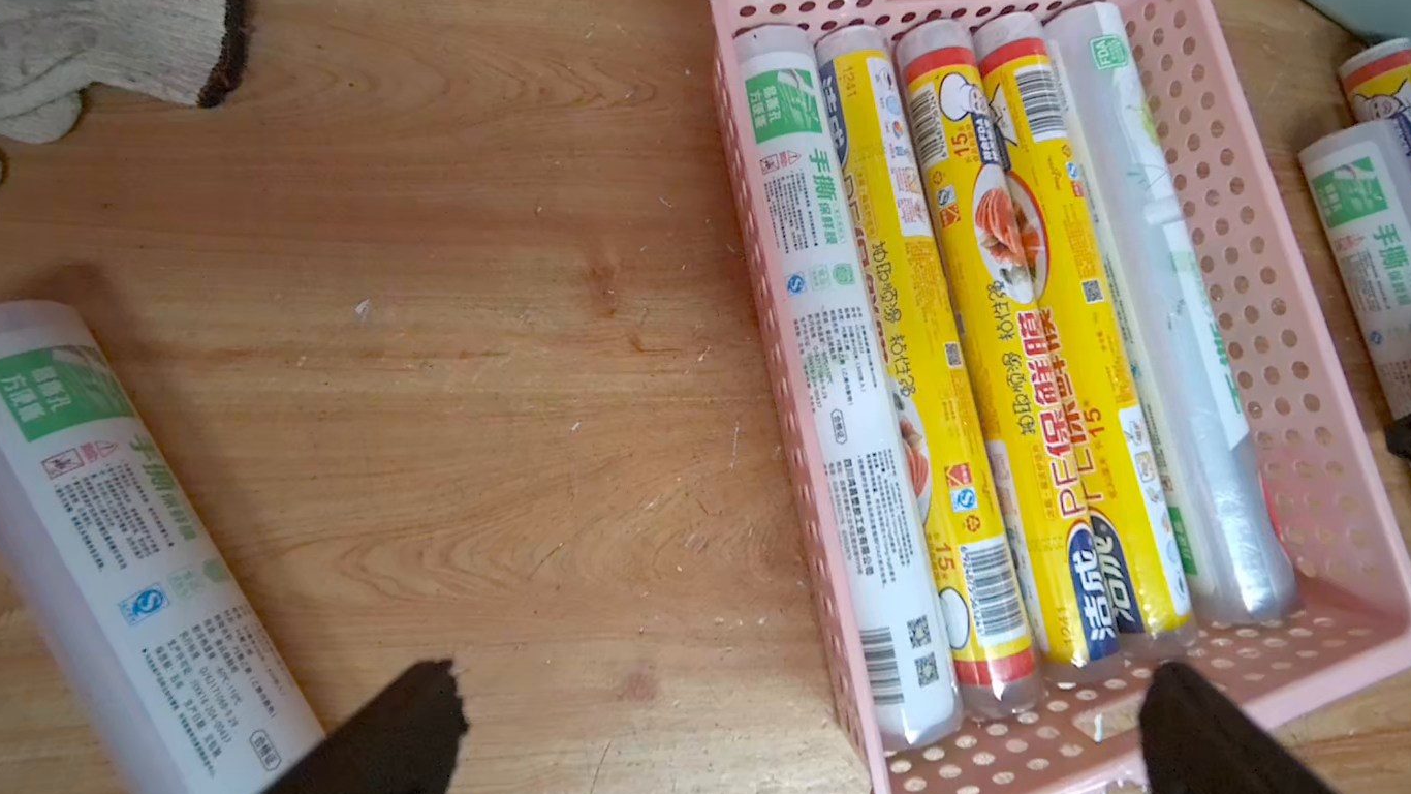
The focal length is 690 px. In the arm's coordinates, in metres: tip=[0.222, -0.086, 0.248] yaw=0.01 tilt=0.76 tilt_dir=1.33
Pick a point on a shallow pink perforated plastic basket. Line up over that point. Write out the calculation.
Shallow pink perforated plastic basket: at (1017, 773)
Spot straight below the gripper: (670, 561)
Offset right in the picture ≈ 0.126 m
Offset up in the picture ≈ -0.069 m
Picture right, in the arm's axes = (cos(yaw), sin(yaw)) = (cos(0.01), sin(0.01)) = (1.000, 0.010)
Picture up, in the arm's axes = (-sin(yaw), cos(yaw)) = (-0.010, 1.000)
Move = offset right × picture right + offset up × picture up = 0.126 × (1.000, 0.010) + (-0.069) × (-0.010, 1.000) = (0.127, -0.068) m
New position = tip + move = (0.222, -0.086) + (0.127, -0.068) = (0.349, -0.154) m
Distance to move = √(0.127² + (-0.068)²) = 0.144 m
Lined up before the move (within 0.02 m)? 0.144 ≥ 0.02, so no
